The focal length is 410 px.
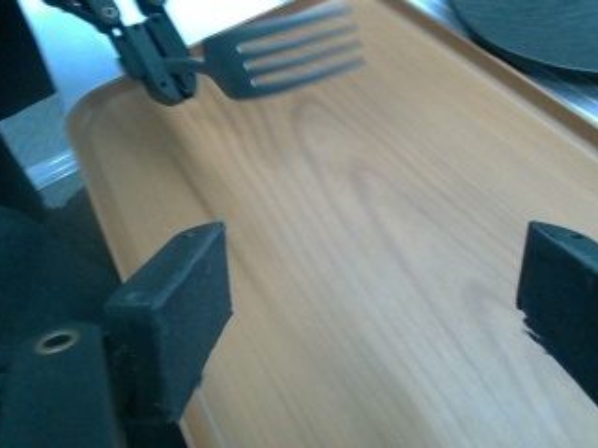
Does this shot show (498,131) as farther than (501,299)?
Yes

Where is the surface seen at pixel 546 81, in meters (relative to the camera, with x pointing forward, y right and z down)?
(0.253, 0.164, -0.095)

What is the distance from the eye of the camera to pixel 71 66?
34.7 centimetres

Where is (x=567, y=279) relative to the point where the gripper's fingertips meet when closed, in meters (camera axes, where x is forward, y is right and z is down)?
(-0.031, 0.037, 0.003)

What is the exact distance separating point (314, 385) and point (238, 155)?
14.9 cm

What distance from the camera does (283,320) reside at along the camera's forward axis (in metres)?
0.200

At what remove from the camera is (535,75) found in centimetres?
25.7

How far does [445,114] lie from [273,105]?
11.6 centimetres

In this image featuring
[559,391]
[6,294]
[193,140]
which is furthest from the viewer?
[193,140]

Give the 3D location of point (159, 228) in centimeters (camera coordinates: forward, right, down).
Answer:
(24.4, -8.0, 0.3)

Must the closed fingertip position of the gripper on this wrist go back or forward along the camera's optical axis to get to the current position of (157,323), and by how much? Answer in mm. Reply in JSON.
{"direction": "back", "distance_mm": 43}

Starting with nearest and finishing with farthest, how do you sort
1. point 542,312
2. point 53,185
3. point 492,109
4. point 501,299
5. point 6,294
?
point 542,312 → point 501,299 → point 6,294 → point 492,109 → point 53,185

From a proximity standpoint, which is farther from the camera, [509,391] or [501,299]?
[501,299]

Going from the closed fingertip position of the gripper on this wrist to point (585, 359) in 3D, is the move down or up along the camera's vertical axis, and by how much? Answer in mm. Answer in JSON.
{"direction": "down", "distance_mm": 19}

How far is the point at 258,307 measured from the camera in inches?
8.12

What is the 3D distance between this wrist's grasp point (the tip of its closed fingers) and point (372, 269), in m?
0.097

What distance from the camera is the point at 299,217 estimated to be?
23.0 centimetres

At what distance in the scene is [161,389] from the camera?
0.071 m

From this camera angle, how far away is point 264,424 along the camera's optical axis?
17.6 centimetres

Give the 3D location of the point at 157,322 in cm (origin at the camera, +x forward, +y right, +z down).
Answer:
(6.8, -2.3, 1.6)

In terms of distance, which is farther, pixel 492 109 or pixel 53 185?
pixel 53 185

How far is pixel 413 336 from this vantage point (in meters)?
0.183

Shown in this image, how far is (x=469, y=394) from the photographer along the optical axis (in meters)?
0.166

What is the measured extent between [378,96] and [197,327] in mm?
228

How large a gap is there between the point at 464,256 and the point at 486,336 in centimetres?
4.1

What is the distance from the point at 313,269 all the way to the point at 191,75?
0.118m
